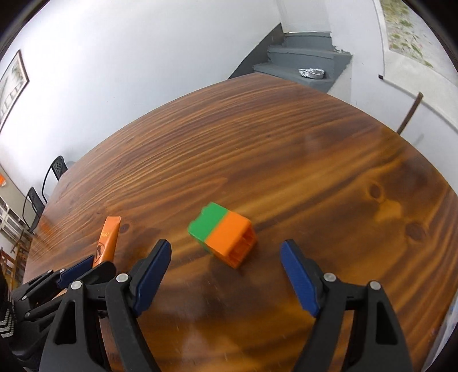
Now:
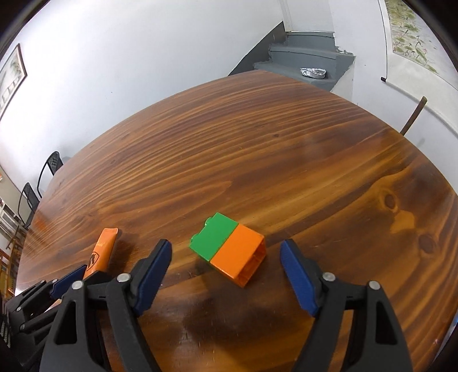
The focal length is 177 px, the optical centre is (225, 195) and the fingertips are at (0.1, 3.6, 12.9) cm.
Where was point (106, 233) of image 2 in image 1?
[109, 222]
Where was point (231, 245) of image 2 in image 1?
[223, 228]
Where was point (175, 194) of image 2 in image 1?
[177, 191]
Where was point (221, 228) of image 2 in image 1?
[214, 215]
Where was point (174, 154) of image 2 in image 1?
[176, 155]
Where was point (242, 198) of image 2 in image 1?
[237, 191]
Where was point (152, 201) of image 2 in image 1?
[156, 197]
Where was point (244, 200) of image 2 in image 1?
[238, 193]
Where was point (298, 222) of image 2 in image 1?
[285, 211]
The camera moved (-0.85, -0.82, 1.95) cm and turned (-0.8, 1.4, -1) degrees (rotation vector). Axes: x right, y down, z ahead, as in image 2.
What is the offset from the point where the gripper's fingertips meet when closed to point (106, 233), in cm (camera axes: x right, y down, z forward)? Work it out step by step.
Same point in image 1: (109, 222)
Lens distortion: too large to triangulate
Estimated depth ≈ 14.9 cm
Right of the camera ≈ -12.3 cm
Down from the camera ≈ 3.9 cm
From the fingertips = (right, down, depth) - fingertips = (-12.3, 3.9, 14.9) - (0.1, 3.6, 12.9) = (-12.4, 0.3, 2.0) cm
Would closing now pinch that exact spot? no
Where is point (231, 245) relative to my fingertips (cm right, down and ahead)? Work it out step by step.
Same point in image 1: (223, 228)
Lens distortion: small
Corrected for the turn = (223, 228) rotated by (0.8, -1.4, 1) degrees = (218, 225)
Shift in y = 225 - 245 = -20 px
Pixels from centre = 225 - 195 = 30 px
Depth = (focal length × move down - pixels from centre × move ahead) / shift = (177 × (-0.82) - 30 × 1.95) / (-20) = (-145.14 - 58.5) / (-20) = -203.64 / (-20) = 10.2 cm
Right of the camera = (x - centre x) × depth / focal length = (231 - 225) × 10.2 / 177 = 0.3 cm
Down from the camera = (y - centre y) × depth / focal length = (245 - 195) × 10.2 / 177 = 2.9 cm
From the fingertips = (right, down, depth) - fingertips = (0.3, 2.9, 10.2) - (0.1, 3.6, 12.9) = (0.2, -0.7, -2.7) cm
Would closing now pinch that exact spot? maybe
